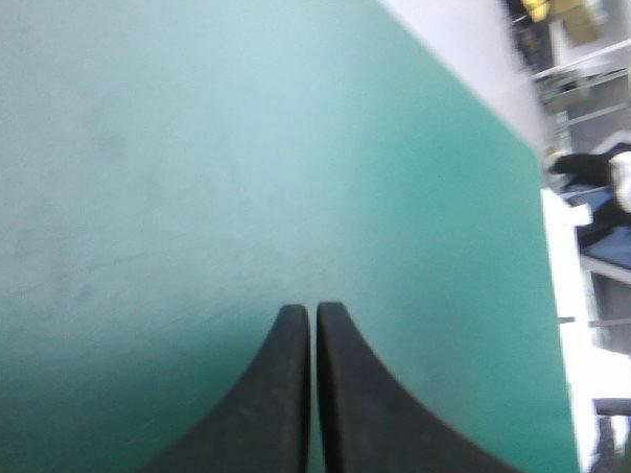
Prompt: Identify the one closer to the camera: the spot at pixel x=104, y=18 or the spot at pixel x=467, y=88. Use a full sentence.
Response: The spot at pixel x=104, y=18 and the spot at pixel x=467, y=88 differ in depth, and the closer of them is the spot at pixel x=104, y=18.

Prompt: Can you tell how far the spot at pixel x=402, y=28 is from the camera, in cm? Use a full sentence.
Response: From the look of it, the spot at pixel x=402, y=28 is 60.3cm from the camera.

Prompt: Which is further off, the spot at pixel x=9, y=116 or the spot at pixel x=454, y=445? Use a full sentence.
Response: Depth comparison of the spot at pixel x=9, y=116 and the spot at pixel x=454, y=445: the farther is the spot at pixel x=9, y=116.

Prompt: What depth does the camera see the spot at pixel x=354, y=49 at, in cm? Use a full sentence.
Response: The spot at pixel x=354, y=49 has a depth from the camera of 51.1cm.

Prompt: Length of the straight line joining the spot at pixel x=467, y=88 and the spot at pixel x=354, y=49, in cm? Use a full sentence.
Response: distance from the spot at pixel x=467, y=88 to the spot at pixel x=354, y=49 is roughly 28.7cm

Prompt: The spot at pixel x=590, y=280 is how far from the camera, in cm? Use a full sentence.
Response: The photo places the spot at pixel x=590, y=280 at a depth of 399.2cm.

